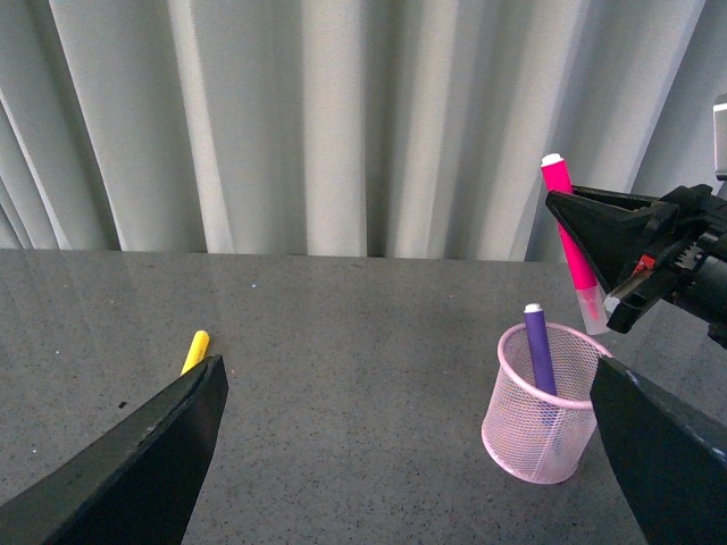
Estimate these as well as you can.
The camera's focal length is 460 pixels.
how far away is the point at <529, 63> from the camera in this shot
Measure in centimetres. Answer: Looks like 52.7 centimetres.
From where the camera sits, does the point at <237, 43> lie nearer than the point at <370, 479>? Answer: nope
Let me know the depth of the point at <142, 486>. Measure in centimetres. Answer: It's about 6.9 centimetres away.
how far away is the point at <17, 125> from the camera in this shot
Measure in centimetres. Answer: 53.0 centimetres or so.
